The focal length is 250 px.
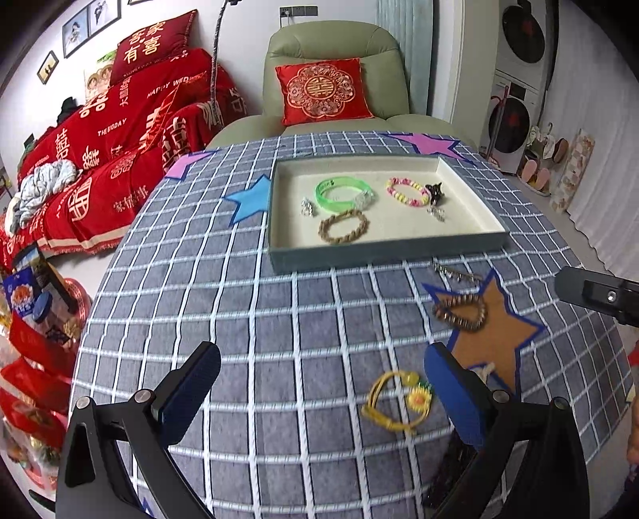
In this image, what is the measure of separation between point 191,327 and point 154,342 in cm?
4.6

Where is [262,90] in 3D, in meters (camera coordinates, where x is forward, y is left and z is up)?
(1.316, 0.415, 1.261)

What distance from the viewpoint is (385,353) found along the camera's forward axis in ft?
0.637

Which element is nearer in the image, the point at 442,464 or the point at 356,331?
the point at 442,464

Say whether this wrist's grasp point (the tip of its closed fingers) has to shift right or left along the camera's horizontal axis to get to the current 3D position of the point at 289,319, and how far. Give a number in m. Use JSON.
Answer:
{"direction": "left", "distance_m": 0.029}

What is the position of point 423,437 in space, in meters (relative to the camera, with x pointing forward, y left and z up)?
(0.145, -0.077, -0.125)

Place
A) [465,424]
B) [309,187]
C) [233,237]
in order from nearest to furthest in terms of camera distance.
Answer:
[465,424]
[233,237]
[309,187]

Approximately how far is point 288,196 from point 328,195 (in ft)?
0.187

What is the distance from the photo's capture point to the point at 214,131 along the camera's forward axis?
870 millimetres

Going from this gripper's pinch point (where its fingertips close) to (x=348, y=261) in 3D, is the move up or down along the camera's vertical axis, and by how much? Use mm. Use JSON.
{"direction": "up", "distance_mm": 47}

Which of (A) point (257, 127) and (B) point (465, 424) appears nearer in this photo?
(B) point (465, 424)

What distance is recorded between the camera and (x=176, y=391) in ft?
0.223

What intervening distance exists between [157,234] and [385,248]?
32.0 centimetres

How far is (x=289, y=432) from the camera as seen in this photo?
15.5cm

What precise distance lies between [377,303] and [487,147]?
174.9 cm

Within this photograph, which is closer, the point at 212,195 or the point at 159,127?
the point at 212,195

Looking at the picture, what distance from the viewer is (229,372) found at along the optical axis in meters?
0.186

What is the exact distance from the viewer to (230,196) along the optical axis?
35.9 centimetres

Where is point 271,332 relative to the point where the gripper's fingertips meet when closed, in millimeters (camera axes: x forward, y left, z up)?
(79, 45, -18)

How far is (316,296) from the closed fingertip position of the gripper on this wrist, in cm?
10.4

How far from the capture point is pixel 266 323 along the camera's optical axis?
215mm

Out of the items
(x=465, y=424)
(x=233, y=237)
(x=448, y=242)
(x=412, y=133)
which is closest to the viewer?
(x=465, y=424)

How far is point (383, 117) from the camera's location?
105.8 cm

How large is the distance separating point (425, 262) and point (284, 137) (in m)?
0.467

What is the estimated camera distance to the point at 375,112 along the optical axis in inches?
40.31

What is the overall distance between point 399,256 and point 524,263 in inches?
7.55

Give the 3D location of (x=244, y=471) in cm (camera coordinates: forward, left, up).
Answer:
(13.2, 5.8, -14.7)
